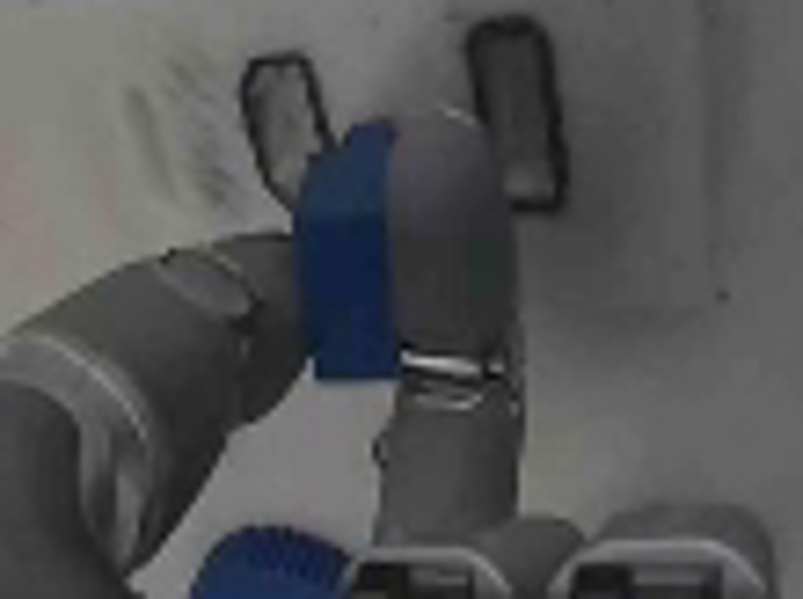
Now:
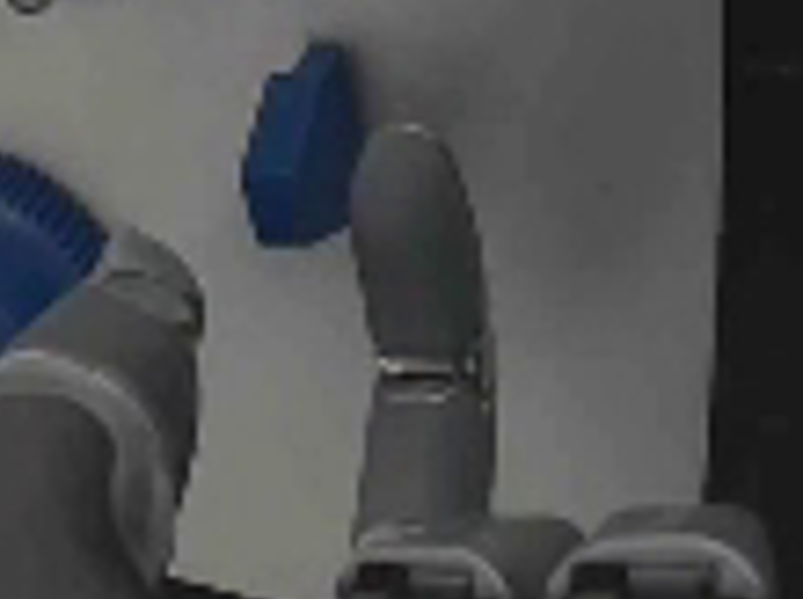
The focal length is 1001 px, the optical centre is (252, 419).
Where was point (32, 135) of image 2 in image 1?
[343, 526]
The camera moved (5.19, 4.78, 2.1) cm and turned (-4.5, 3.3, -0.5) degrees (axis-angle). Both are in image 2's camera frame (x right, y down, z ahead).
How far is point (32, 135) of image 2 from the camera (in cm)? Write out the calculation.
In image 1: (343, 526)
Lens distortion: too large to triangulate
Depth ≈ 19.7 cm
